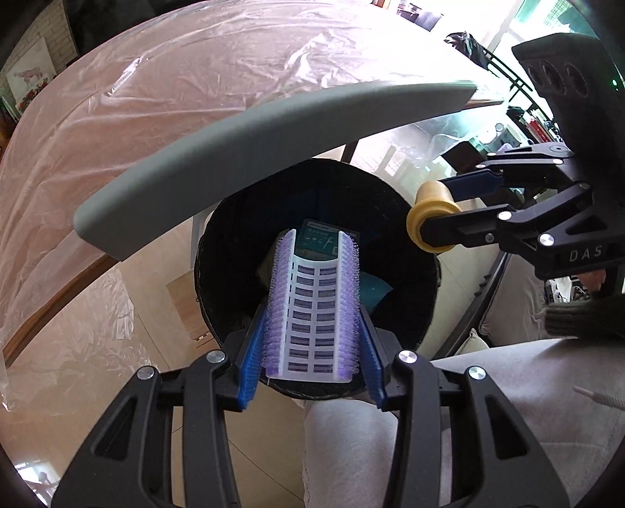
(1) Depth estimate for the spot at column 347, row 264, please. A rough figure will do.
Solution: ~4 in
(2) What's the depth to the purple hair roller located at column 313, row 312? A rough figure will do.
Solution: ~4 in
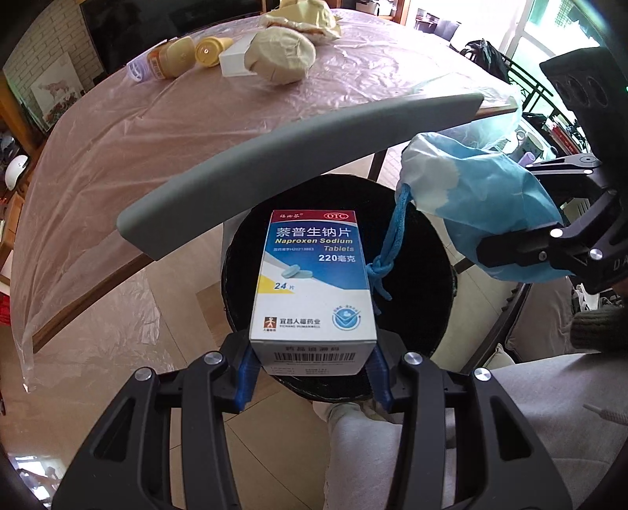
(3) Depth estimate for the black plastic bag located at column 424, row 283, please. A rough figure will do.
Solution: ~10 in
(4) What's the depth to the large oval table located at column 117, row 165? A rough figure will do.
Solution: ~5 in
